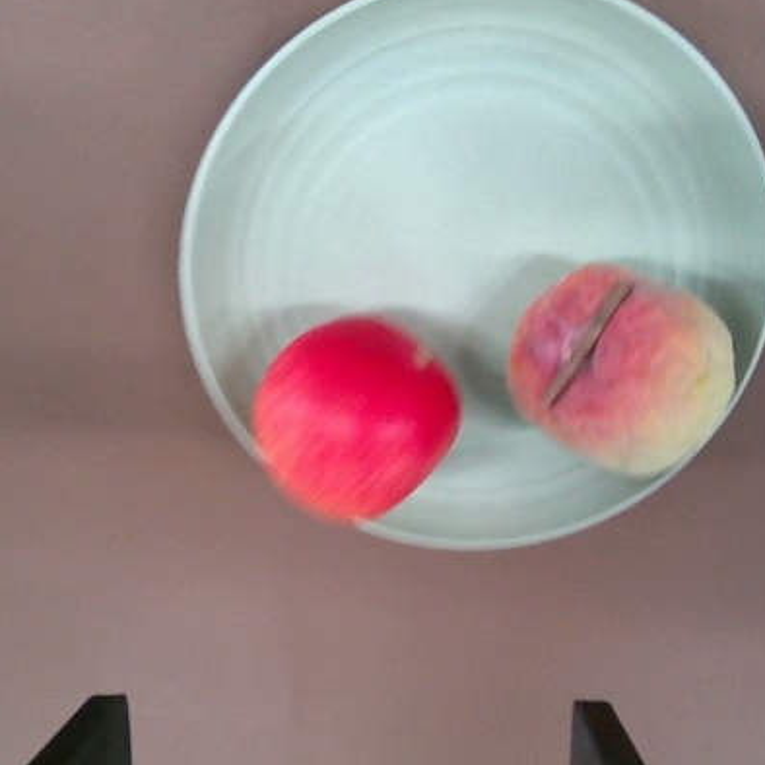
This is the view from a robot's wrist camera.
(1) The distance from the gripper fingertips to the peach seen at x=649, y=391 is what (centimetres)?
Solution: The distance separating the peach seen at x=649, y=391 from the fingertips is 14.4 cm.
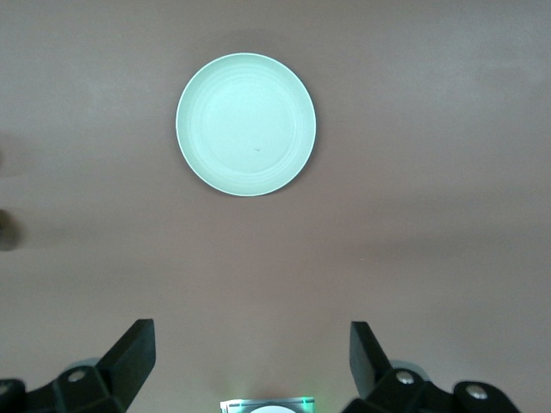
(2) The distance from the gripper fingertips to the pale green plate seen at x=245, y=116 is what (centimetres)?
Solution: The distance separating the pale green plate from the fingertips is 44.6 cm.
